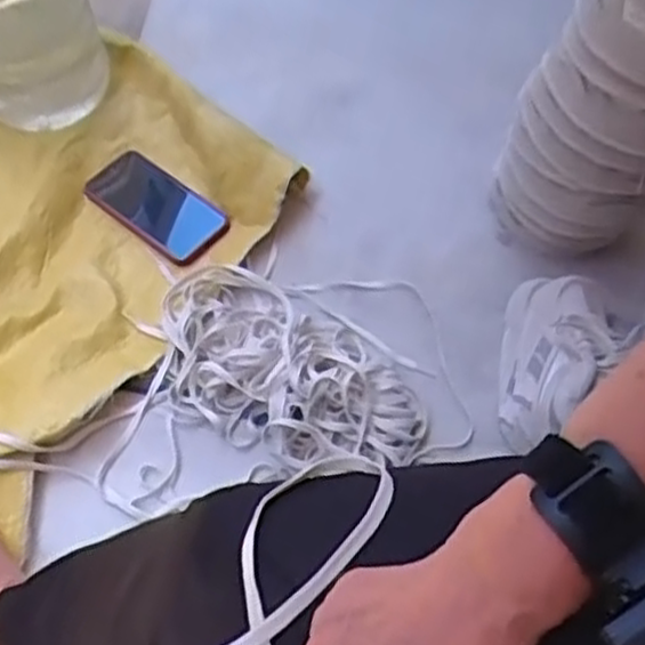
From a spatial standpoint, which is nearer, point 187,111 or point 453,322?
point 453,322

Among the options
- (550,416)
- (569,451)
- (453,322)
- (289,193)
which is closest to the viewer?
(569,451)

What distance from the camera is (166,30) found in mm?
1238

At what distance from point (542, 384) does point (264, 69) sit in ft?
2.11

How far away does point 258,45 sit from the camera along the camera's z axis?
1162 millimetres

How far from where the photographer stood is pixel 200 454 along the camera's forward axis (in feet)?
2.74

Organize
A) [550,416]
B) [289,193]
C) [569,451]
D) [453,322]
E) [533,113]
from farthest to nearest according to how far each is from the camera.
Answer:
[289,193], [453,322], [533,113], [550,416], [569,451]

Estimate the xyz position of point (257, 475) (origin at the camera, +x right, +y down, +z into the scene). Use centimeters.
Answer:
(-6.2, 14.8, 82.1)

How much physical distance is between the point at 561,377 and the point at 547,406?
0.096 feet

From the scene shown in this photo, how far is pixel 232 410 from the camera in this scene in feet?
2.79

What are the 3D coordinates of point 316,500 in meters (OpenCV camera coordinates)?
(-0.003, 0.091, 0.433)

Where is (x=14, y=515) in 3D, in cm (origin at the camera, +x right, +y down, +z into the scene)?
(-28.5, 17.9, 80.1)

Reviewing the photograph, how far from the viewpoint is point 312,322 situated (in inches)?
35.58

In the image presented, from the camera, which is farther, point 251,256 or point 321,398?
point 251,256

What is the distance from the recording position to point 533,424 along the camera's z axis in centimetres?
75.7

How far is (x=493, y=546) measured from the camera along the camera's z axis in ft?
1.03

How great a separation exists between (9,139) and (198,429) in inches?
18.91

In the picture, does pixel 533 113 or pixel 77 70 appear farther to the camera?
pixel 77 70

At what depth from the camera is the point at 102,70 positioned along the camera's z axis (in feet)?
3.61

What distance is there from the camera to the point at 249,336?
2.819 ft

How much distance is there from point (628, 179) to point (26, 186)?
67.7 centimetres

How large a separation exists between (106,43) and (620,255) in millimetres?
697

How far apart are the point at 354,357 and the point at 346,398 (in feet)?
0.26
